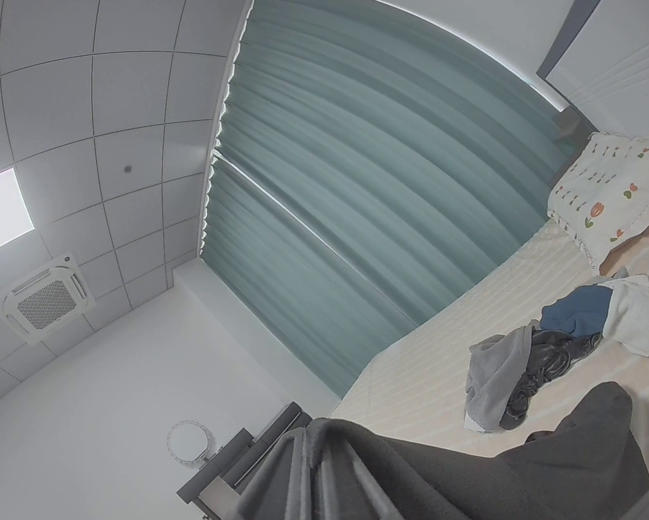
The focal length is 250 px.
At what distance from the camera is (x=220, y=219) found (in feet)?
9.170

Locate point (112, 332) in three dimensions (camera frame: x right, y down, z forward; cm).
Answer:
(-276.0, 84.8, 249.8)

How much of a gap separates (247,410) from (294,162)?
277.3 cm

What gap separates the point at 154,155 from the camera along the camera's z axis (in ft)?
6.175

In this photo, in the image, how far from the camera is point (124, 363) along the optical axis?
7.680 ft

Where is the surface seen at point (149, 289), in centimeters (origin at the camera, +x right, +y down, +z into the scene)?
(-236.4, 33.7, 291.2)

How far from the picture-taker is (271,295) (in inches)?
110.96

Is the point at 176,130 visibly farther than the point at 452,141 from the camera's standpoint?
Yes

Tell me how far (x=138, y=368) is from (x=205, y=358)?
87.6cm

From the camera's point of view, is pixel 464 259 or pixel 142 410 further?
pixel 142 410

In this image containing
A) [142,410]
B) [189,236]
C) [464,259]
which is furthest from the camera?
[189,236]

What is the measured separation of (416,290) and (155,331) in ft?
10.338

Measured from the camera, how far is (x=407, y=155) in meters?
1.521

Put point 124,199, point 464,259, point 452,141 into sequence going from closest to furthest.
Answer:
1. point 452,141
2. point 464,259
3. point 124,199

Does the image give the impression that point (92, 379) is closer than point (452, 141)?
No

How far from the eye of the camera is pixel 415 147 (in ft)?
4.835

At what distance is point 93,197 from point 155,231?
34.56 inches

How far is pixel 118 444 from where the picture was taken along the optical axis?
173.4cm

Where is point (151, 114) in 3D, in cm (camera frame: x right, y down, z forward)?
(-133.5, -121.9, 161.4)

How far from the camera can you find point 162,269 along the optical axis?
292.2 centimetres

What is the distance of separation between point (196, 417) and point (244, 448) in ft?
2.410

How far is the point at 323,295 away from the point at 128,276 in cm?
229.9

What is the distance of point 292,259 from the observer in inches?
95.13
